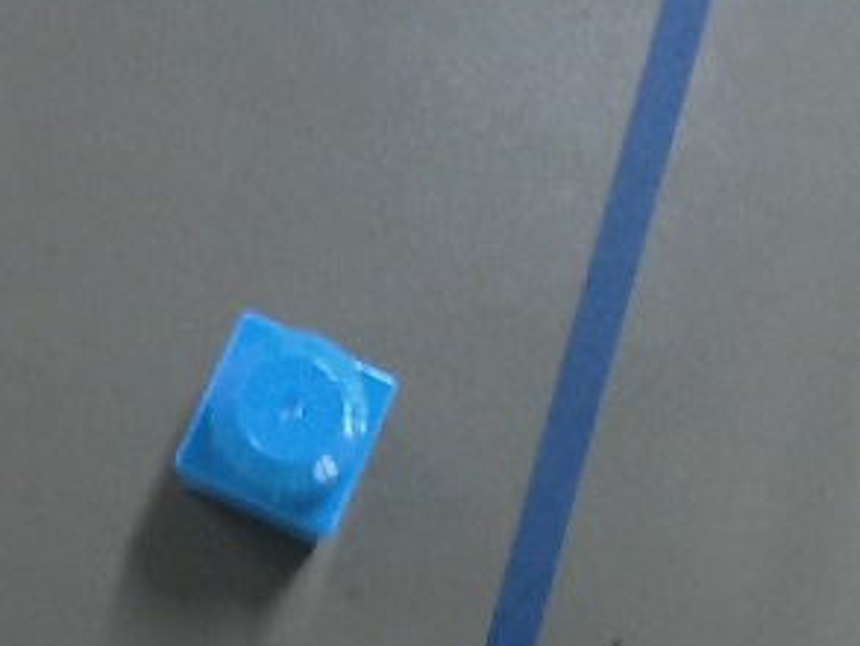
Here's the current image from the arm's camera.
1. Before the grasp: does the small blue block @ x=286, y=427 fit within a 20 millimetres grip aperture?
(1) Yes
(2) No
2
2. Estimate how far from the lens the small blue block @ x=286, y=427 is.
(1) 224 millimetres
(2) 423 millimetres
1
